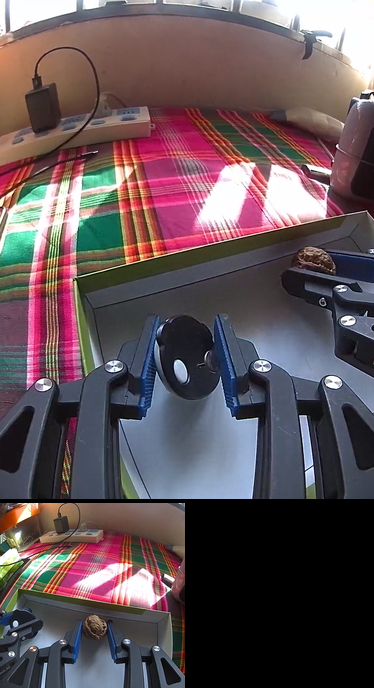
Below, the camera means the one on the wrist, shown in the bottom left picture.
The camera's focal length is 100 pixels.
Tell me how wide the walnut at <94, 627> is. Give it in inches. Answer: 1.1 in.
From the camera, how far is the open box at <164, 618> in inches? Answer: 4.2 in.
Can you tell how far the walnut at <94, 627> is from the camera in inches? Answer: 4.0 in.
